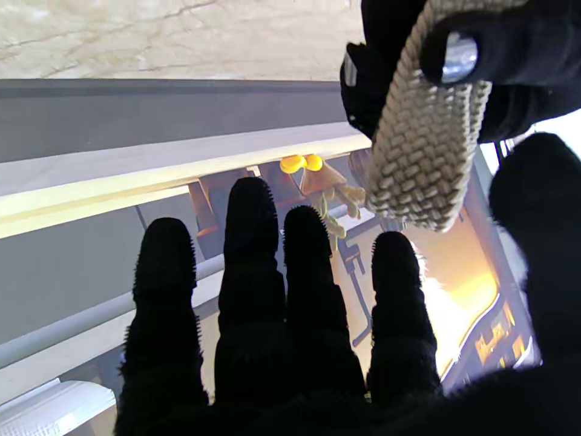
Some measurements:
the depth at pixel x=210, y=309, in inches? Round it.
Maybe 16in.

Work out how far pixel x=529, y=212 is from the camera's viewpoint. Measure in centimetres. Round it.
The depth is 6cm.

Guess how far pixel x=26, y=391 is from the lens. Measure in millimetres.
It's about 286mm away.

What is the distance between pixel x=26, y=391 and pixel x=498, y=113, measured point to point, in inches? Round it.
Around 16in, point to point.

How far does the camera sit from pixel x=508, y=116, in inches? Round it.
I'd say 6in.

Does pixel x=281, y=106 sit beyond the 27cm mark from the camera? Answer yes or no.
Yes

